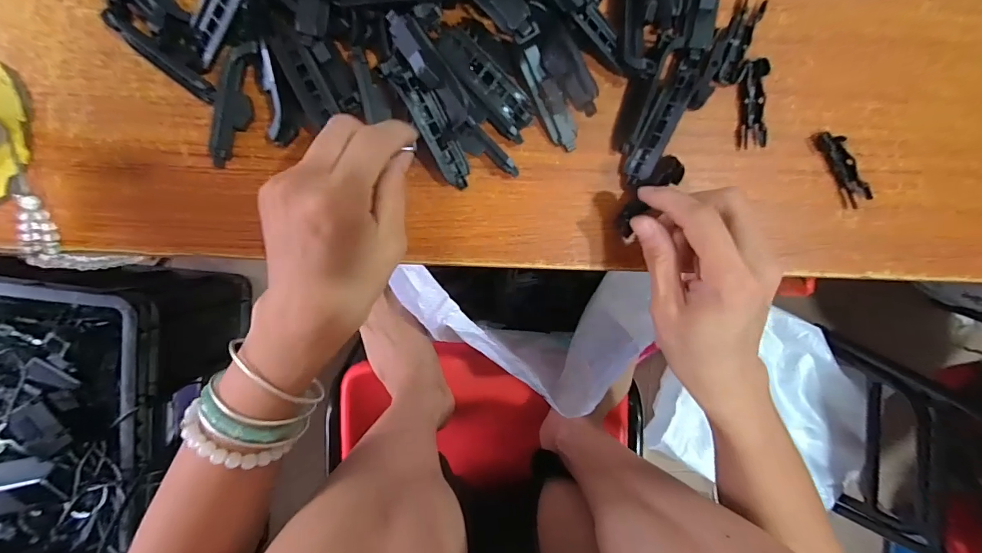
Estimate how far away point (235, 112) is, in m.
0.247
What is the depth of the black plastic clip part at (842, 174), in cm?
27.9
